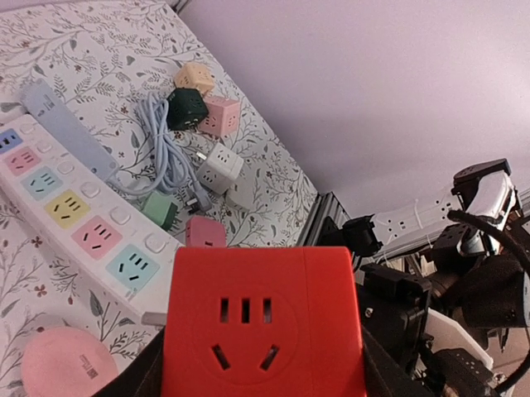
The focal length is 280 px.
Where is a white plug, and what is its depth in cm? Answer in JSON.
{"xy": [219, 169], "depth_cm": 43.7}
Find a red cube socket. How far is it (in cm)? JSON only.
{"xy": [263, 322], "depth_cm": 7.7}
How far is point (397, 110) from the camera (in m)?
0.646
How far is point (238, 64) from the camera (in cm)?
74.1
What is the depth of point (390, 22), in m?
0.541
